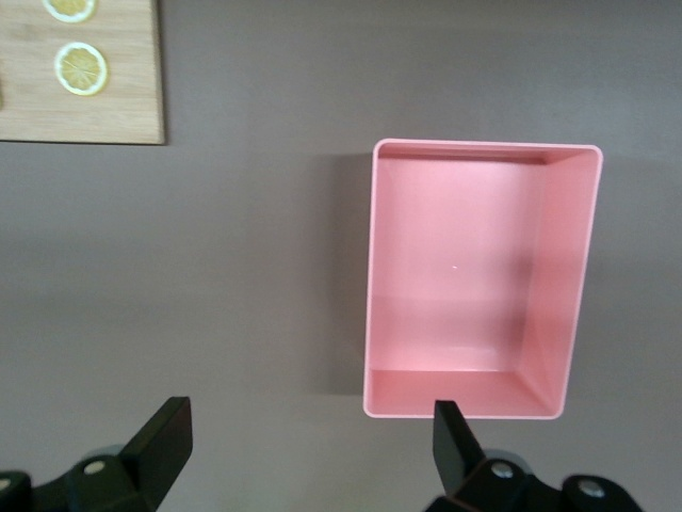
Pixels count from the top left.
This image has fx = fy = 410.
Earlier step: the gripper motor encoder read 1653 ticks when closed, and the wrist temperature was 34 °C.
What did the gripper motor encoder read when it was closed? The gripper motor encoder read 1653 ticks when closed.
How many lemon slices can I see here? Two
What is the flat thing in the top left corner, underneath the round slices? A wooden board
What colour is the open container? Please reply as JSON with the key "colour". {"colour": "pink"}
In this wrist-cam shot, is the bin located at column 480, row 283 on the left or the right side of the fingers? right
